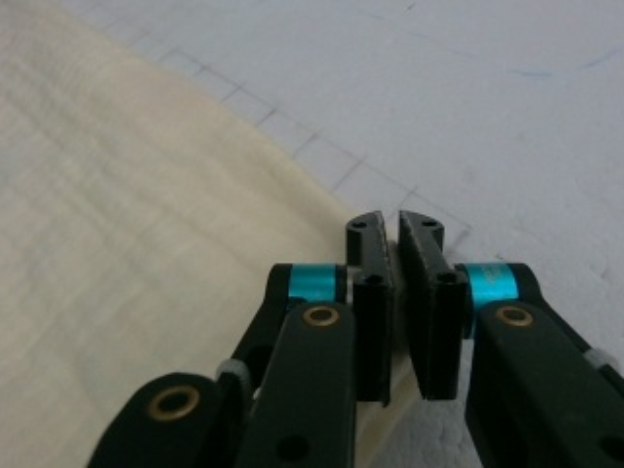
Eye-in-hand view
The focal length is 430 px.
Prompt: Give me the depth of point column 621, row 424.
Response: 4.5cm.

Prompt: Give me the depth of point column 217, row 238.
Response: 12.8cm.

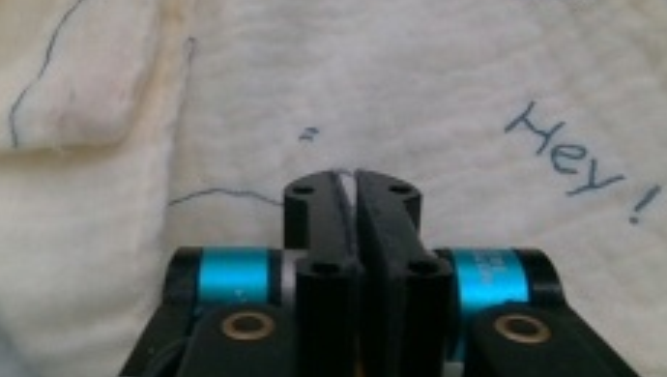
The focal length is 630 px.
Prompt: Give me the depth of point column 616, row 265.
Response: 12.0cm.

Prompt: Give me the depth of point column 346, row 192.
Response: 10.1cm.

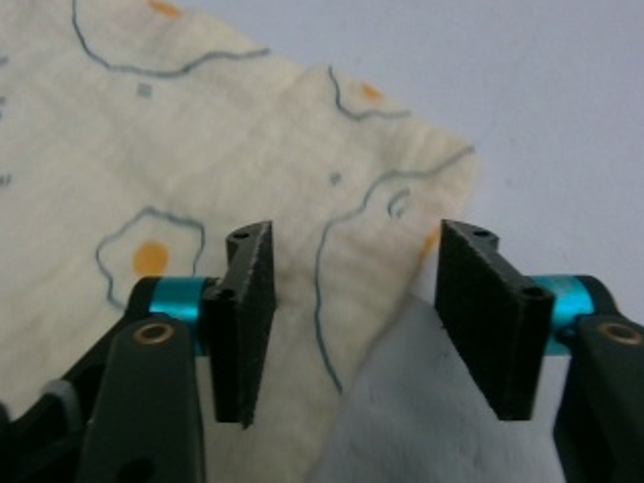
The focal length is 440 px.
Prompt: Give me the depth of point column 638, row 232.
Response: 12.1cm.

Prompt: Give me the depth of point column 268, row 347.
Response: 10.5cm.

